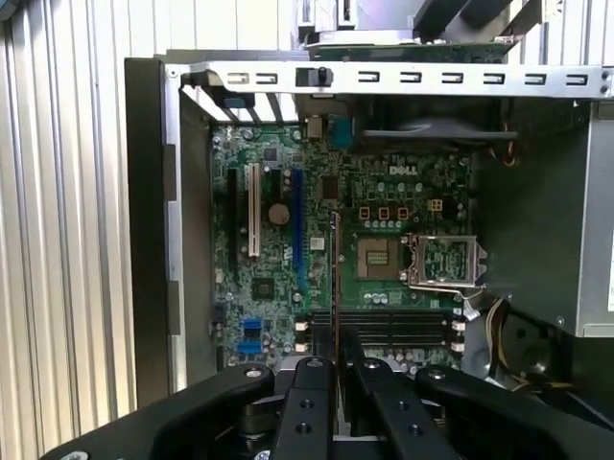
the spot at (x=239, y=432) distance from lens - 10.4 centimetres
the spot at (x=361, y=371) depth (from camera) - 11.0 centimetres
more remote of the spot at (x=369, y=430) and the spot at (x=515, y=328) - The spot at (x=515, y=328)
